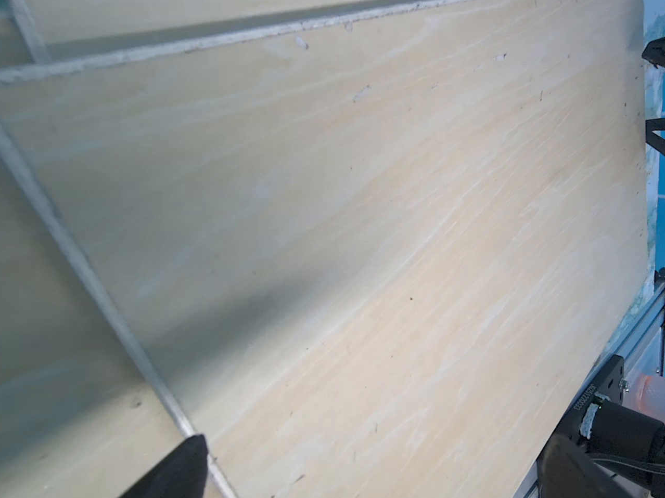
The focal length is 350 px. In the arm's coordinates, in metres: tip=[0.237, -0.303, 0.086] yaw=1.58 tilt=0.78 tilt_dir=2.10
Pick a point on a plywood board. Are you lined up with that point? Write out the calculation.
Plywood board: at (349, 202)
Spot straight below the gripper: (271, 378)
Gap right in the picture: about 0.037 m
Gap up in the picture: about 0.067 m
Picture right, in the arm's axes = (cos(yaw), sin(yaw)) = (cos(1.58), sin(1.58)) = (-0.009, 1.000)
Picture up, in the arm's axes = (-sin(yaw), cos(yaw)) = (-1.000, -0.009)
Move = gap right * picture right + gap up * picture up = 0.037 * (-0.009, 1.000) + 0.067 * (-1.000, -0.009) = (-0.067, 0.036) m
Target = tip + move = (0.237, -0.303) + (-0.067, 0.036) = (0.170, -0.267) m
Distance to move = sqrt((-0.067)^2 + 0.036^2) = 0.076 m
Lined up (within 0.02 m)? 0.076 >= 0.02, so no
